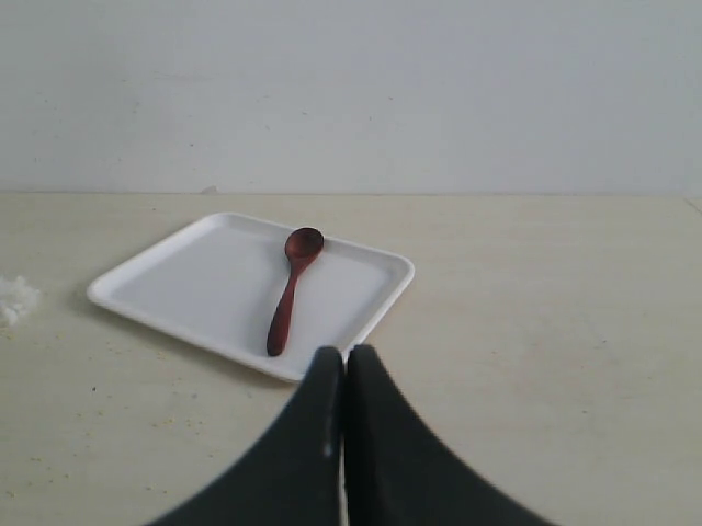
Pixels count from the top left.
[INFO] point (270, 255) distance to camera: 0.557 m
[INFO] point (405, 52) distance to camera: 0.597 m
[INFO] point (100, 425) distance to camera: 0.367 m
[INFO] point (691, 77) distance to camera: 0.596 m
[INFO] point (669, 29) distance to camera: 0.570 m
